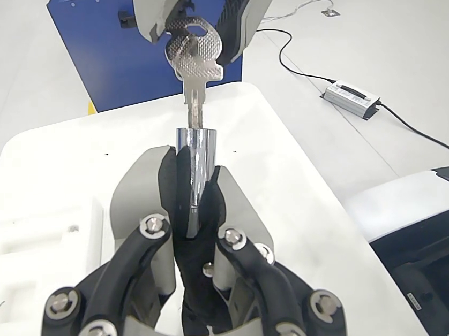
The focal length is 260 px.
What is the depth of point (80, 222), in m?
0.383
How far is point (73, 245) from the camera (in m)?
0.359
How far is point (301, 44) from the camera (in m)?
1.872
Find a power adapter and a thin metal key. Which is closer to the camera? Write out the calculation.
Power adapter: pixel (339, 93), depth ≈ 138.9 cm
Thin metal key: pixel (191, 54), depth ≈ 11.0 cm
Comparison: 11.0 < 138.9
Closer: thin metal key
